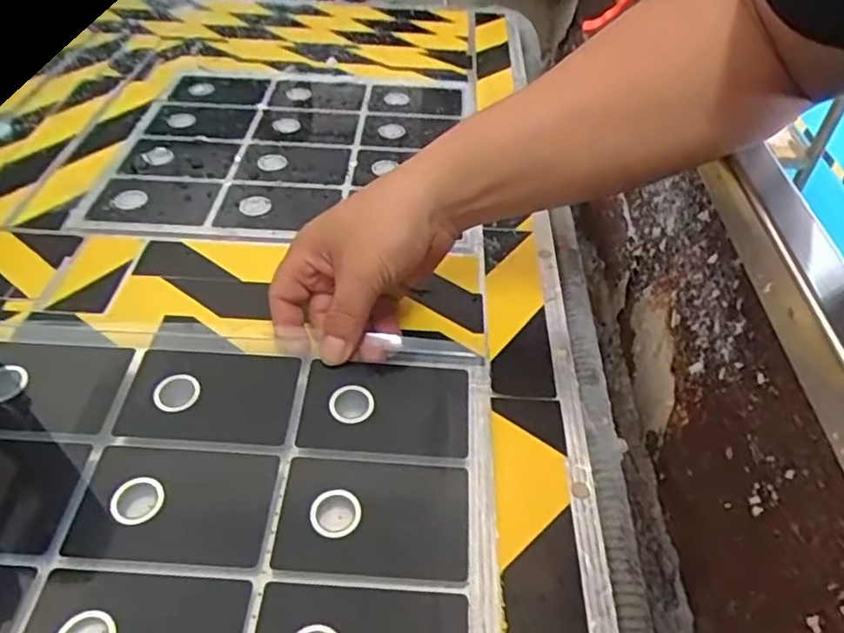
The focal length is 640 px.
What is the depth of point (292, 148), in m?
0.58
